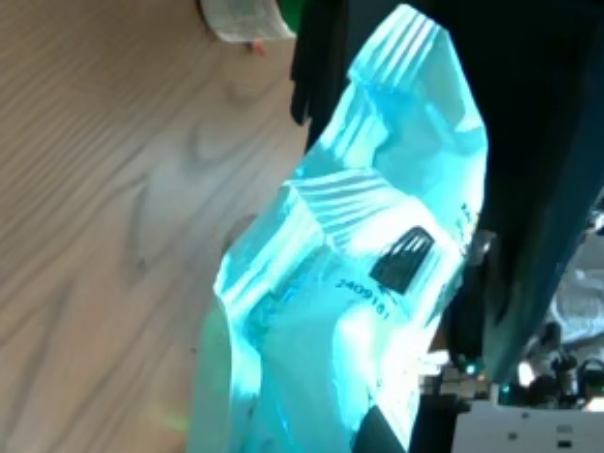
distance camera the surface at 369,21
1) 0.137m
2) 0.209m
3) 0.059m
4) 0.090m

1

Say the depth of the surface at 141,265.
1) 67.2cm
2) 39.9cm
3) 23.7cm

2

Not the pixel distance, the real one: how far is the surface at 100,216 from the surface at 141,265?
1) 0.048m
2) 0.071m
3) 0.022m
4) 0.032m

1

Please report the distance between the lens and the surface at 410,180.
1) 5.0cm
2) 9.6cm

2

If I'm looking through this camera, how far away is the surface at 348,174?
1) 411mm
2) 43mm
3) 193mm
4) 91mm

4

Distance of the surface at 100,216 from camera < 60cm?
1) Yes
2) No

1

